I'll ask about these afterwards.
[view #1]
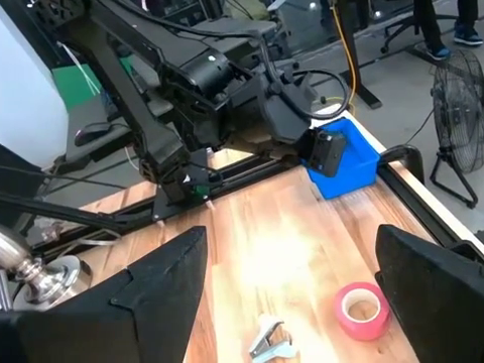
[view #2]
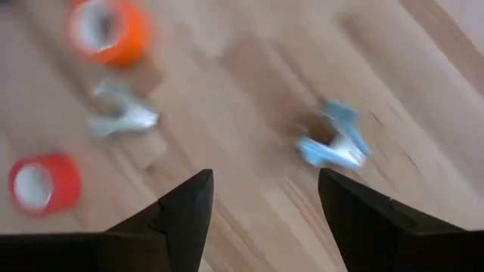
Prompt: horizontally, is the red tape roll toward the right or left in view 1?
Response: Right

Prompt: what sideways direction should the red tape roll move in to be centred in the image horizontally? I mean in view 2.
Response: Right

